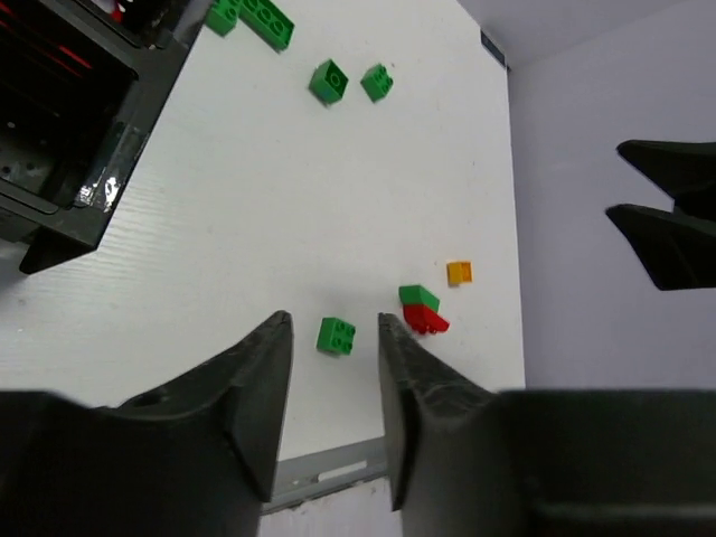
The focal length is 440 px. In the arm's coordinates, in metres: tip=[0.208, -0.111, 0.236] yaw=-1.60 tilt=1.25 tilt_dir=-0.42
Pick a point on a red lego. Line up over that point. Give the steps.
Red lego: at (421, 318)
Where the gripper would land: (92, 338)
Gap right in the image ≈ 0.358 m
Gap up in the image ≈ 0.034 m
Image right, in the arm's axes = (cos(yaw), sin(yaw)) = (cos(-1.60), sin(-1.60)) = (-0.029, -1.000)
Image up, in the arm's axes = (-sin(yaw), cos(yaw)) = (1.000, -0.029)
Move = gap right * image right + gap up * image up = 0.358 * (-0.029, -1.000) + 0.034 * (1.000, -0.029) = (0.024, -0.359) m
Target = tip + move = (0.208, -0.111) + (0.024, -0.359) = (0.232, -0.470) m
Distance to move = sqrt(0.024^2 + (-0.359)^2) = 0.360 m
Lined up before the move (within 0.02 m)? 0.360 >= 0.02, so no
